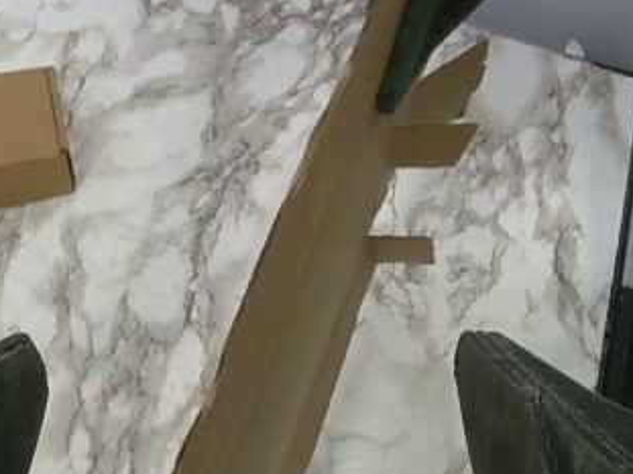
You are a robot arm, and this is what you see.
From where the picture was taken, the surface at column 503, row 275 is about 25 in away.
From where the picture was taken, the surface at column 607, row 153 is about 29 in away.
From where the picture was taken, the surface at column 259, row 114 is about 28 in away.
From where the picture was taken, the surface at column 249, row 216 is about 25 in away.
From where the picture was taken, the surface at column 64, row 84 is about 27 in away.
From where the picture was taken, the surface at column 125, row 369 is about 22 in away.
